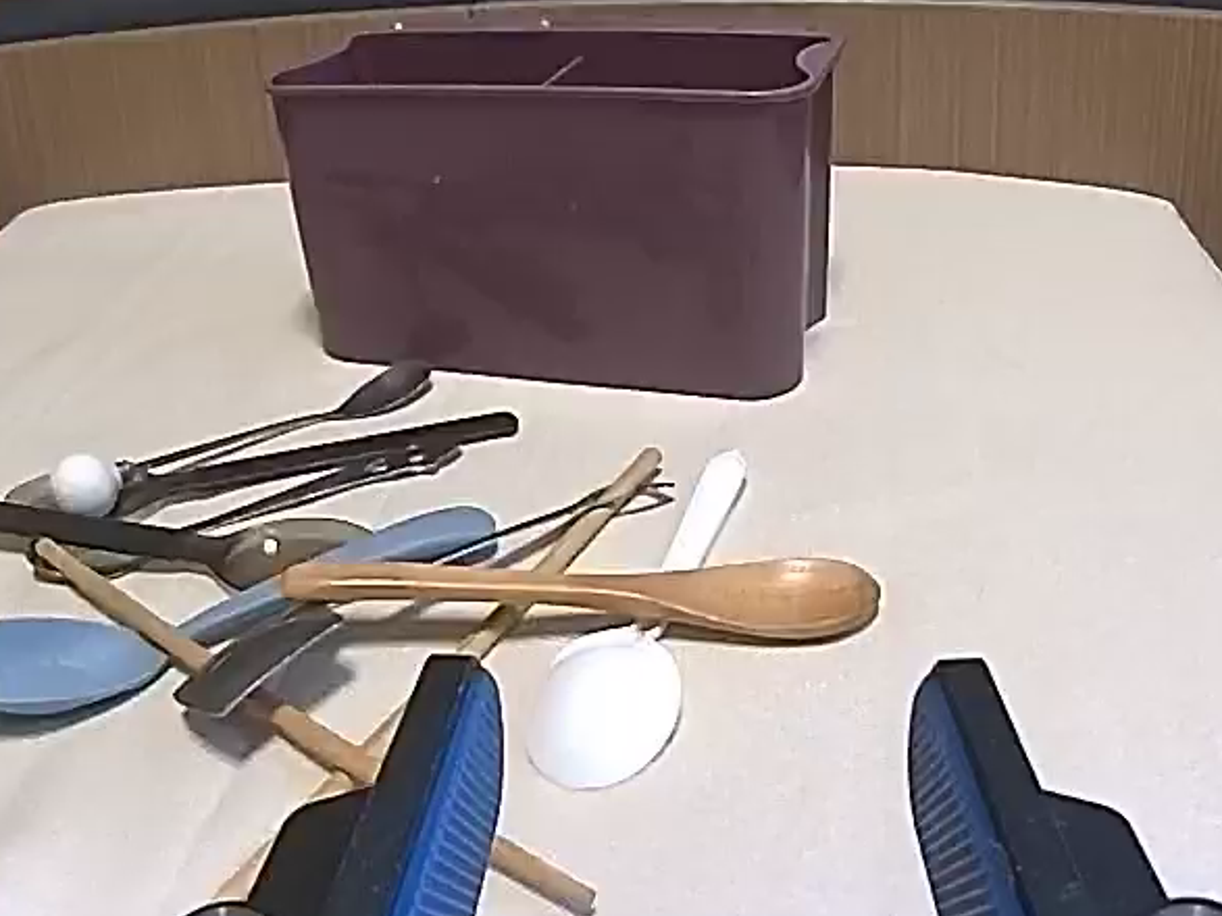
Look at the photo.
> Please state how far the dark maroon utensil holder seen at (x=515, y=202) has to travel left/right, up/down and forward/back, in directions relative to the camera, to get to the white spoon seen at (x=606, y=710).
right: 38mm; down: 131mm; back: 122mm
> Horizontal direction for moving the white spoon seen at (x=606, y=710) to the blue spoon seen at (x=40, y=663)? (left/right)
left
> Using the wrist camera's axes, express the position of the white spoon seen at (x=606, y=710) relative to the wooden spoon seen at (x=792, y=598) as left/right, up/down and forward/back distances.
left: 44mm; down: 21mm; back: 27mm
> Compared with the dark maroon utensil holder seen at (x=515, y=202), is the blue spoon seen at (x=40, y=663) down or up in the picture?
down
